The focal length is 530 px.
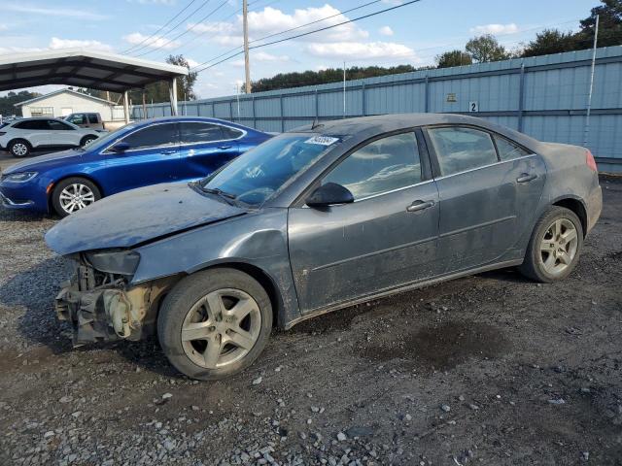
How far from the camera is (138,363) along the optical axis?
3.62 meters

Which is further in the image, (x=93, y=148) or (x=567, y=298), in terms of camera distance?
(x=93, y=148)

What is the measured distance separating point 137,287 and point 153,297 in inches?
4.7

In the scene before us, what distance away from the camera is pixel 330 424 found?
288 centimetres

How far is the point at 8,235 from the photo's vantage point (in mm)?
7500

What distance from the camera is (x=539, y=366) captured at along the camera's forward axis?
3420mm

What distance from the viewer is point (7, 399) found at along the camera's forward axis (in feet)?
10.6

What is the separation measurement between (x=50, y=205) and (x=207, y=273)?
5827 millimetres

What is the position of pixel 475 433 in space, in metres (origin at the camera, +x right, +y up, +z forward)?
(0.86, -1.05, 2.76)

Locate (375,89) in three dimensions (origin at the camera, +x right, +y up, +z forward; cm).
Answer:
(223, 496, 1833)

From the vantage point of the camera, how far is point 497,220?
4324 millimetres

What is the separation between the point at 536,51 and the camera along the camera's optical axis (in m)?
34.9

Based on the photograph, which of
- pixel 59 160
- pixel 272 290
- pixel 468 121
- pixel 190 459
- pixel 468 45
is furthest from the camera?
pixel 468 45

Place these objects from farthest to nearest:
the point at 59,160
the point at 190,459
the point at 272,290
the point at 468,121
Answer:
the point at 59,160 > the point at 468,121 > the point at 272,290 > the point at 190,459

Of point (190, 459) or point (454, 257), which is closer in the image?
point (190, 459)

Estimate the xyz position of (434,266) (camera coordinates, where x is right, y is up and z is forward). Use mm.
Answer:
(959, -259, 4102)

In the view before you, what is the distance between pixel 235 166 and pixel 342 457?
2717 millimetres

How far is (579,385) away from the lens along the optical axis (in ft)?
10.4

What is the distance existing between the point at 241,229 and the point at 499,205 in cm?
218

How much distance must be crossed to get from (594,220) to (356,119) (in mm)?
2542

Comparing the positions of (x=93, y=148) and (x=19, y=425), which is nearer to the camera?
(x=19, y=425)

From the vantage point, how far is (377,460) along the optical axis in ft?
8.43

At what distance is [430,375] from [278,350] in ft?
3.50
